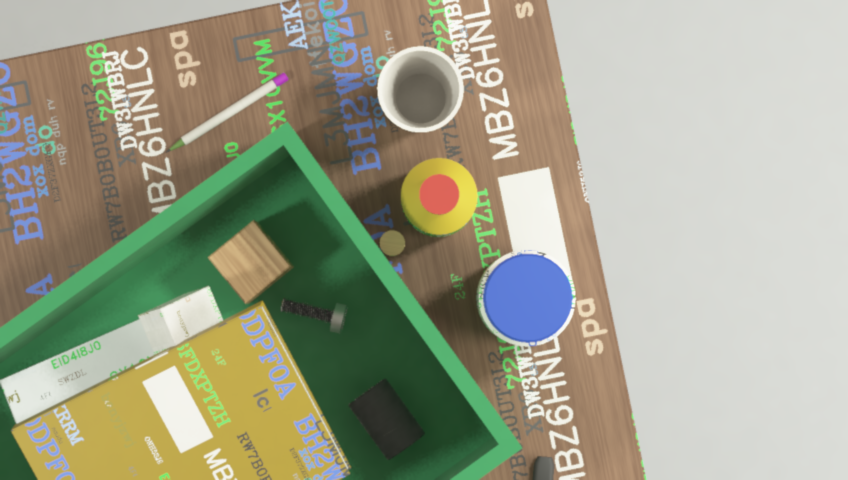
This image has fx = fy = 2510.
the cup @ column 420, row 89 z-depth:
6.5 feet.
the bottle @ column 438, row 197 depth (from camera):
6.1 feet.
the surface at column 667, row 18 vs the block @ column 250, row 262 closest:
The block @ column 250, row 262.
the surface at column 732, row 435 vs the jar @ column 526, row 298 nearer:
The jar @ column 526, row 298.
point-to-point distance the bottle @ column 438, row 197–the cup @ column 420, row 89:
0.5 feet.
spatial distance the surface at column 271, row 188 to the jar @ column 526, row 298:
0.8 feet.
